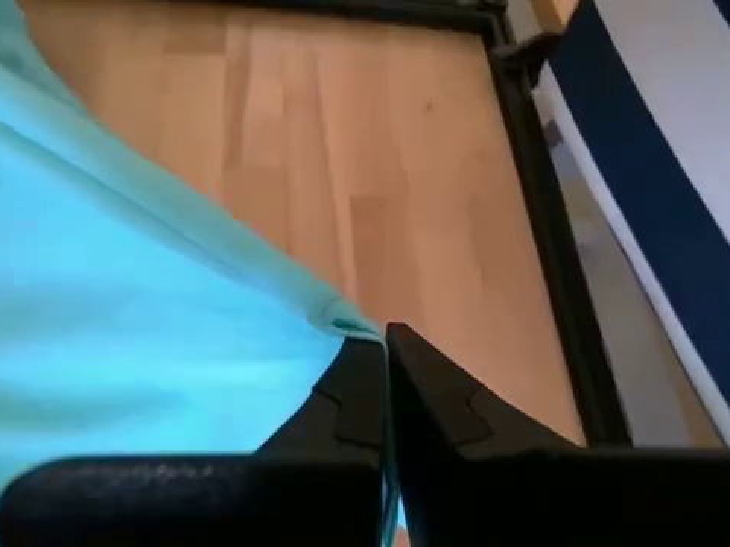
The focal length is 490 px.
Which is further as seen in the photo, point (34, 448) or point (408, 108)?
point (408, 108)

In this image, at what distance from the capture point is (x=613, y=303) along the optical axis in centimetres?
36.2

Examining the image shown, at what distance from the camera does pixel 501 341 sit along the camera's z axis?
35.2 centimetres

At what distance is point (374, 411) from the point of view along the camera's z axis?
0.068 m

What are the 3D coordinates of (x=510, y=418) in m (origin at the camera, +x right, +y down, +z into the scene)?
(0.019, 0.019, 0.067)

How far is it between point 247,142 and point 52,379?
20.5cm

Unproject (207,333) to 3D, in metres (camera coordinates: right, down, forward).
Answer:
(-0.086, 0.033, 0.264)

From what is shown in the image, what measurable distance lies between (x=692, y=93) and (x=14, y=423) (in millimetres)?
397

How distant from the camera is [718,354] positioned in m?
0.298

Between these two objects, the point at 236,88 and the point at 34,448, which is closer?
the point at 34,448

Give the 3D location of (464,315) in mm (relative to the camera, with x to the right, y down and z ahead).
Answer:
(69, 29, 352)

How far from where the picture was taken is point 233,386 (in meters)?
0.262

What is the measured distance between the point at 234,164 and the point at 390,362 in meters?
0.295

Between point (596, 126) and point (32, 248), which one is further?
point (596, 126)

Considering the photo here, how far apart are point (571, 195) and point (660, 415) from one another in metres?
0.164

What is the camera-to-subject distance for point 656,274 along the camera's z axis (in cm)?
32.4

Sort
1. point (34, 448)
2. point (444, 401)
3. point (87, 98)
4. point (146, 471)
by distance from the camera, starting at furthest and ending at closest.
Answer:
point (87, 98)
point (34, 448)
point (444, 401)
point (146, 471)

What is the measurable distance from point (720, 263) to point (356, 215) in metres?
0.219

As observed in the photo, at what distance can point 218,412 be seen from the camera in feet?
0.852

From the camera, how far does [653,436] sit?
0.333 metres

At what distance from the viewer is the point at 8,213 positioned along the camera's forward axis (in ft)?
0.856

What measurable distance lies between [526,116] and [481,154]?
52mm

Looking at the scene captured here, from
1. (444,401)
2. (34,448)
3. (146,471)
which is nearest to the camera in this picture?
(146,471)
